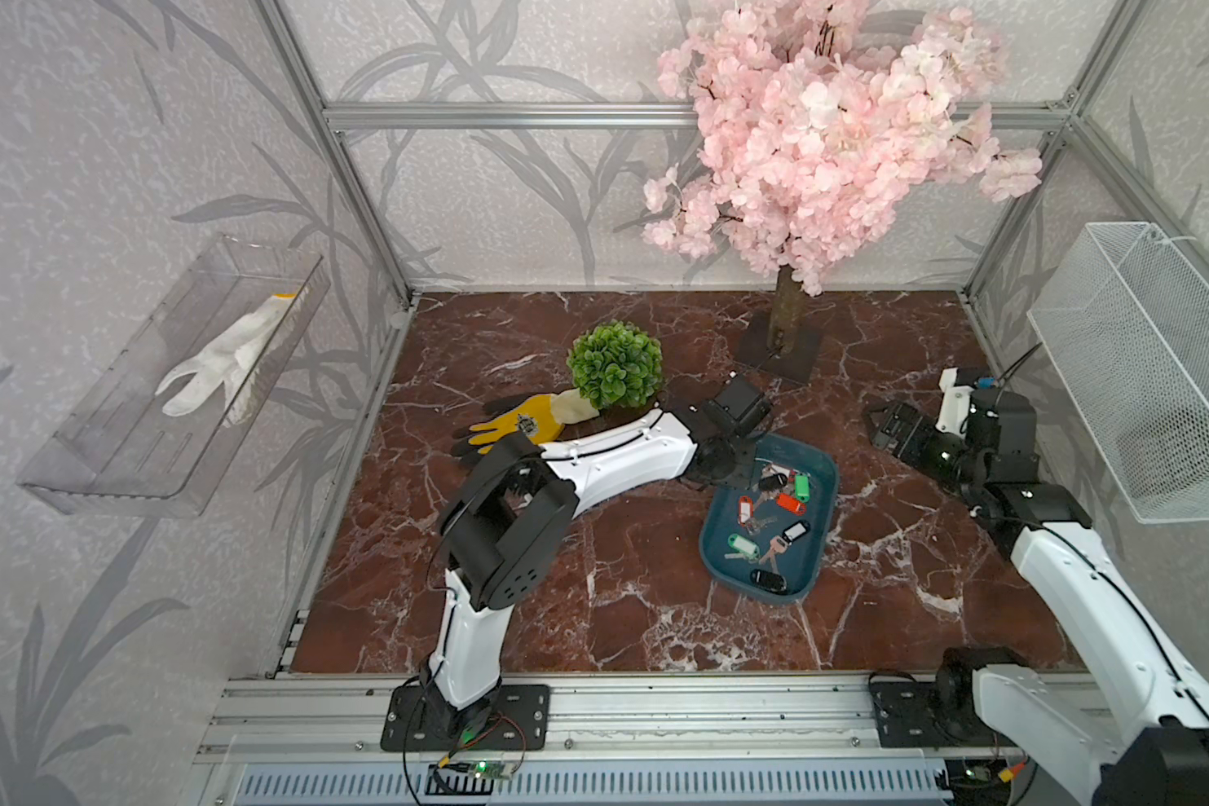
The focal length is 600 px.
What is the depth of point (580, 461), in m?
0.538
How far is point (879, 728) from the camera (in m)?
0.742
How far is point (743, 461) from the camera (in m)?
0.822
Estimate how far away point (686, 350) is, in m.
1.140
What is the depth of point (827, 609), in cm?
84.0
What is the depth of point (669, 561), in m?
0.877
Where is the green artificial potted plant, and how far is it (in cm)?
(616, 363), 93.5 cm
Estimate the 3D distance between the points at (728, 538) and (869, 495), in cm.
24.1
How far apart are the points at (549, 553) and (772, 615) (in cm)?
45.3
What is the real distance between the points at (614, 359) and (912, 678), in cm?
58.3
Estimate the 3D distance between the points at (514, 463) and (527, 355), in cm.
63.6
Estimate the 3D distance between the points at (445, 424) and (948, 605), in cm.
82.8
